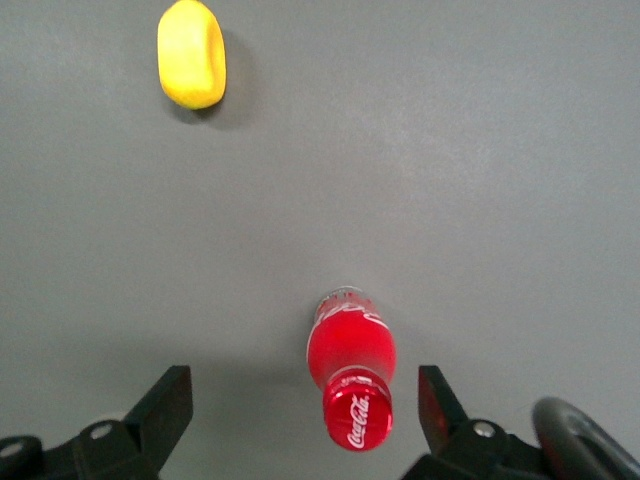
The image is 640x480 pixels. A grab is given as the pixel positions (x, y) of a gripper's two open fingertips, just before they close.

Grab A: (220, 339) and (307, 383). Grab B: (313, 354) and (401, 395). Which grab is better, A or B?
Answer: B

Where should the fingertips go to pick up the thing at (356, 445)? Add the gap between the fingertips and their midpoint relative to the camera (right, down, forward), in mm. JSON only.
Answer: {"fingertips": [[300, 396], [408, 378]], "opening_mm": 50, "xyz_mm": [14, 67, 175]}

